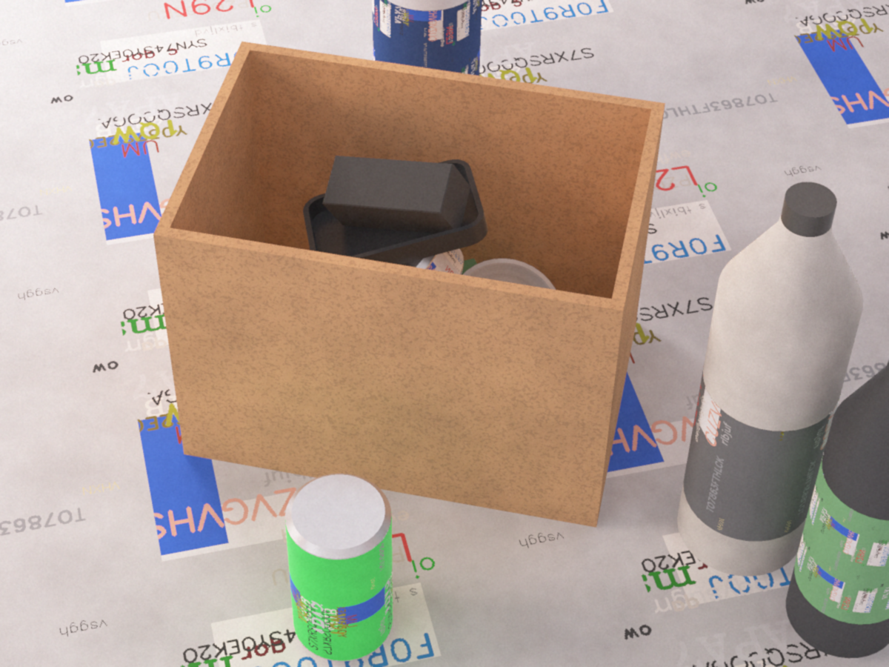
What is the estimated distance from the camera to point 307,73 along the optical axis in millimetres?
1306

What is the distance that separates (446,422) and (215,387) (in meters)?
0.162

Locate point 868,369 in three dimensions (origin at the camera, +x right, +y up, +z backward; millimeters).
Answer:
(320, -27, -1401)

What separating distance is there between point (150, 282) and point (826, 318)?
578mm

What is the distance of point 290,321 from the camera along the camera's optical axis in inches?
47.51

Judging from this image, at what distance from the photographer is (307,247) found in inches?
56.45

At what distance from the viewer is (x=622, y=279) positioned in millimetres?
1153

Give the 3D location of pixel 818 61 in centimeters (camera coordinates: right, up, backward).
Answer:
(33.2, 24.1, -164.9)

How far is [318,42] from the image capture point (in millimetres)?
1657

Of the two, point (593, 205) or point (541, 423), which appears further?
point (593, 205)

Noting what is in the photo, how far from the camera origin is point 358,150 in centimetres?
134.9

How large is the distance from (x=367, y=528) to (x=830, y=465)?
0.284 metres

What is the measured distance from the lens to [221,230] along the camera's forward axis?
4.279 feet

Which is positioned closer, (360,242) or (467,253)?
(360,242)

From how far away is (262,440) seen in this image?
4.281ft

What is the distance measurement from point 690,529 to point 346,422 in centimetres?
24.6

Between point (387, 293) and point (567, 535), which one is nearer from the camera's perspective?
point (387, 293)
